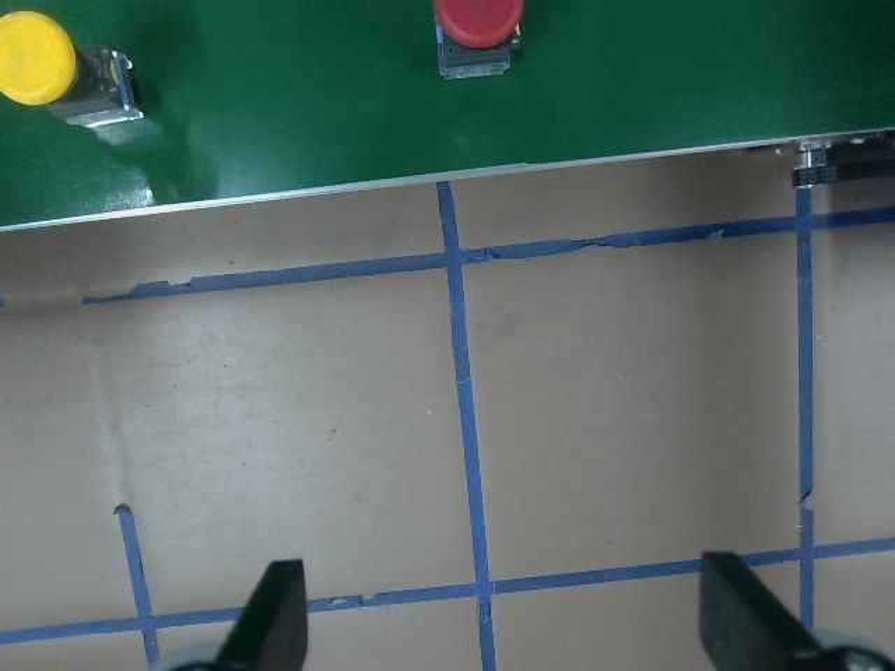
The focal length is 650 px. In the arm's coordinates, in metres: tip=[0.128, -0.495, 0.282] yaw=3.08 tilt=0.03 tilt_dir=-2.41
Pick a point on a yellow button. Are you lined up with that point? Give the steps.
Yellow button: pixel (35, 60)
Spot straight below the gripper: (461, 381)
Gap right in the picture: about -0.191 m
Gap up in the picture: about 0.174 m
Picture right, in the arm's axes = (cos(yaw), sin(yaw)) = (cos(3.08), sin(3.08)) = (-0.998, 0.062)
Picture up, in the arm's axes = (-sin(yaw), cos(yaw)) = (-0.062, -0.998)
Move = gap right * picture right + gap up * picture up = -0.191 * (-0.998, 0.062) + 0.174 * (-0.062, -0.998) = (0.180, -0.185) m
Target = tip + move = (0.128, -0.495) + (0.180, -0.185) = (0.308, -0.680) m
Length of the move = sqrt(0.180^2 + (-0.185)^2) = 0.258 m
Lined up (within 0.02 m)? 0.258 >= 0.02, so no
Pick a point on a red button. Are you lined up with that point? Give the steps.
Red button: pixel (478, 21)
Spot straight below the gripper: (461, 381)
Gap right in the picture: about 0.009 m
Gap up in the picture: about 0.193 m
Picture right, in the arm's axes = (cos(yaw), sin(yaw)) = (cos(3.08), sin(3.08)) = (-0.998, 0.062)
Picture up, in the arm's axes = (-sin(yaw), cos(yaw)) = (-0.062, -0.998)
Move = gap right * picture right + gap up * picture up = 0.009 * (-0.998, 0.062) + 0.193 * (-0.062, -0.998) = (-0.021, -0.192) m
Target = tip + move = (0.128, -0.495) + (-0.021, -0.192) = (0.107, -0.687) m
Length of the move = sqrt((-0.021)^2 + (-0.192)^2) = 0.193 m
Lined up (within 0.02 m)? 0.193 >= 0.02, so no
